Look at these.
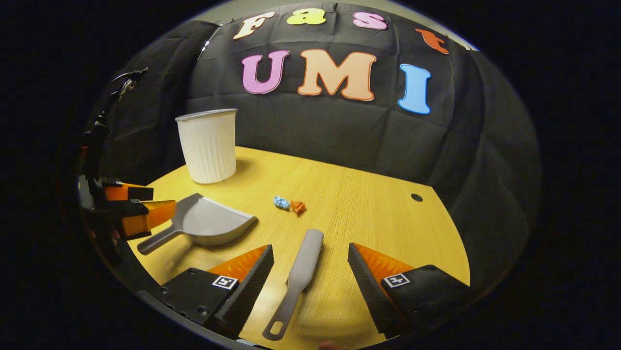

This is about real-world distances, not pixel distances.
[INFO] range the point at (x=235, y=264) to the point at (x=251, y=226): 9.8 inches
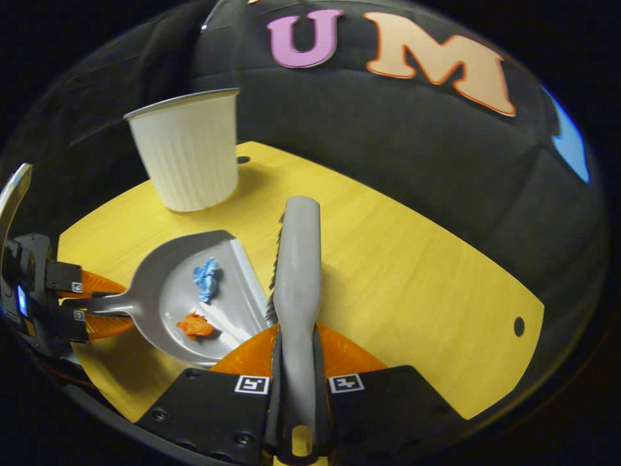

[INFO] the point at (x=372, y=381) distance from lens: 2.4 inches
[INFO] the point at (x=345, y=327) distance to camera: 7.9 inches
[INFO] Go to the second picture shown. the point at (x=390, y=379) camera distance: 2.4 inches
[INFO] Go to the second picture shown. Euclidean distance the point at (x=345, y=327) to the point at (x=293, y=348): 5.0 inches
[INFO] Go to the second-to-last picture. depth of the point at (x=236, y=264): 3.6 inches
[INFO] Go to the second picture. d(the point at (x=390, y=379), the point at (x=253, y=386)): 2.2 inches
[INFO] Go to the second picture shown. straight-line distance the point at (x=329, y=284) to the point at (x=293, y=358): 6.0 inches
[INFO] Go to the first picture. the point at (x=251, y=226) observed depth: 12.6 inches
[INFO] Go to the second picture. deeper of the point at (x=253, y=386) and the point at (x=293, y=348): the point at (x=293, y=348)
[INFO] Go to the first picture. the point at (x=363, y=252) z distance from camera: 4.5 inches
